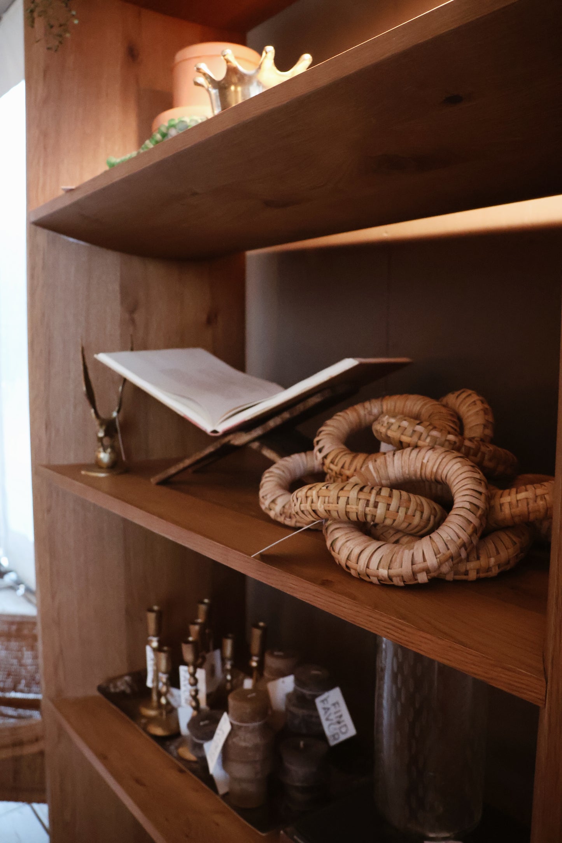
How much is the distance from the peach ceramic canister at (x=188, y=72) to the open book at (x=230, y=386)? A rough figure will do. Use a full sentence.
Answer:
The 3D distance between the peach ceramic canister at (x=188, y=72) and the open book at (x=230, y=386) comes to 41 centimetres.
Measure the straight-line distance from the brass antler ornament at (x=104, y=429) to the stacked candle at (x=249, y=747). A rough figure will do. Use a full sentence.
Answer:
Between the brass antler ornament at (x=104, y=429) and the stacked candle at (x=249, y=747), the distance is 45 centimetres.
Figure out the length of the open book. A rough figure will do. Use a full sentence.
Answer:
Judging from the image, the open book is about 37 centimetres long.
